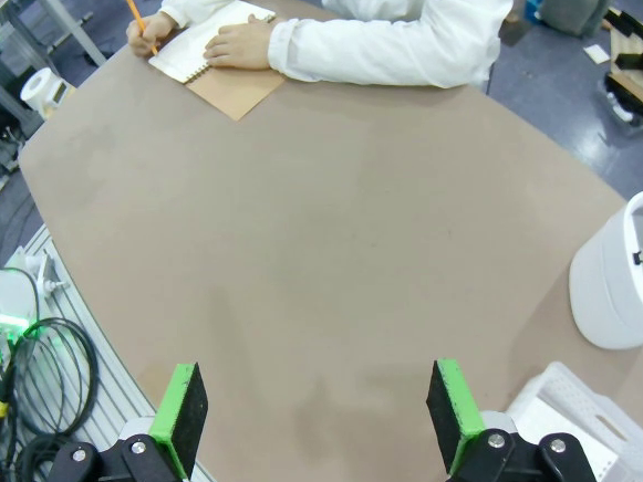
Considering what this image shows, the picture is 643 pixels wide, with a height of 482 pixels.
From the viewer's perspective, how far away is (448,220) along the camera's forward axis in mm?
453

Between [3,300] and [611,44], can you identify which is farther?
[611,44]

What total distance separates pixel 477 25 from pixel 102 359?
0.787 m

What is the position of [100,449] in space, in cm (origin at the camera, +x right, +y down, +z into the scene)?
(-38.3, 35.4, 55.3)

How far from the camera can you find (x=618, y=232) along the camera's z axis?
0.961 feet

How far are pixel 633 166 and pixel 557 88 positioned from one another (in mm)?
498

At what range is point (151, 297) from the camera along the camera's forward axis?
0.477 meters

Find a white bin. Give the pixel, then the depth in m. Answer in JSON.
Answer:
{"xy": [633, 276], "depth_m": 0.268}

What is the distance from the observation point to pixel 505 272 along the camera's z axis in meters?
0.421

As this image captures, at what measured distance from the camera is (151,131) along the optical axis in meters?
0.584

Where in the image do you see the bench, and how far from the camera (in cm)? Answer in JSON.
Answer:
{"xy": [334, 282], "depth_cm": 44.7}

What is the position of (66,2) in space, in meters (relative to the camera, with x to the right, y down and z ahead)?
(-2.381, -2.271, 2.754)

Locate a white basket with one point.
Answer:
[572, 425]

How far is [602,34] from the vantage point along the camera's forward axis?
1649 millimetres

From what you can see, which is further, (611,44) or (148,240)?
(611,44)

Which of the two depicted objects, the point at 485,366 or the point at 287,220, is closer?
the point at 485,366

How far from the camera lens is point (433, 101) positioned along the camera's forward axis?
1.707 ft

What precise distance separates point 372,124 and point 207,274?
28.7cm

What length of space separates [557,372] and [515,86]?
165.2 centimetres

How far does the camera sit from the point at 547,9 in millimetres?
1592
